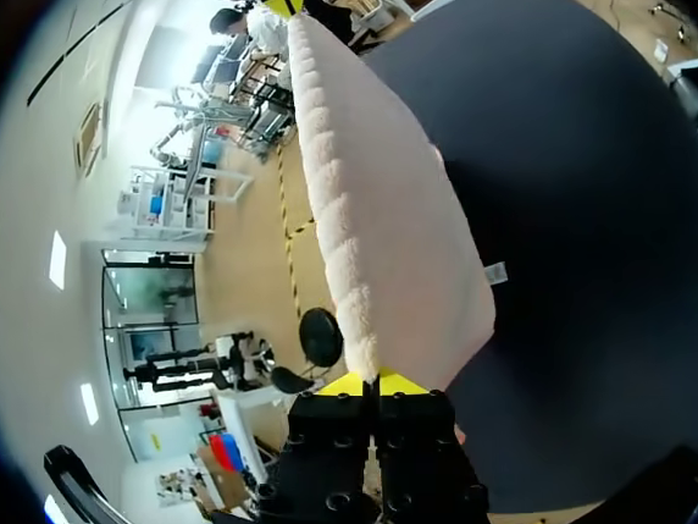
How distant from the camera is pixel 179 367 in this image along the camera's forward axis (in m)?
2.08

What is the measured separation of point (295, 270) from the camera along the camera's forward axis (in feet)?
6.63

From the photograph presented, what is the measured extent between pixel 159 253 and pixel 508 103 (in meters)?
5.54

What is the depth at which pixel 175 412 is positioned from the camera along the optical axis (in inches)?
134.84

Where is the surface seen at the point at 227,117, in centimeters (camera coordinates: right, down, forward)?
(-127.0, -147.4, 214.7)

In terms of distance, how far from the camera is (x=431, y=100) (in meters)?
0.43

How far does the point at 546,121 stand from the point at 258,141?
2741 mm

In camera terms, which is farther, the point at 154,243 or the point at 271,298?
the point at 154,243

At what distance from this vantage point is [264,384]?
7.915 feet

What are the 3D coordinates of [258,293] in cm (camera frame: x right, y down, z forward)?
(-92.1, 31.4, 248.9)

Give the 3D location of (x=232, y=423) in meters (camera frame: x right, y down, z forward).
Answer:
(-0.766, 1.012, 1.294)

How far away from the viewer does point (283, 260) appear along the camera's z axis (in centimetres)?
215.2

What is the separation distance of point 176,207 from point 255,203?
73.58 inches

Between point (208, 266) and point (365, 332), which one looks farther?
point (208, 266)

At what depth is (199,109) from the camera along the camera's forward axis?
6.373ft

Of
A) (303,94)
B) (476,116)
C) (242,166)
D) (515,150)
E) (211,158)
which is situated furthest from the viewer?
(211,158)

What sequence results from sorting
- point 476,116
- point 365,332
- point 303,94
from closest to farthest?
point 365,332 → point 303,94 → point 476,116

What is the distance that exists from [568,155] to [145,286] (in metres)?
5.48

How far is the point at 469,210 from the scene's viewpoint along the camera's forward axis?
38.5 centimetres

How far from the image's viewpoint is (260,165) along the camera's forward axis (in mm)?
2639

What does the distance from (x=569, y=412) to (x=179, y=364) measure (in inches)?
117.34

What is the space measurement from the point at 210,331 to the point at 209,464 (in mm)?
2421
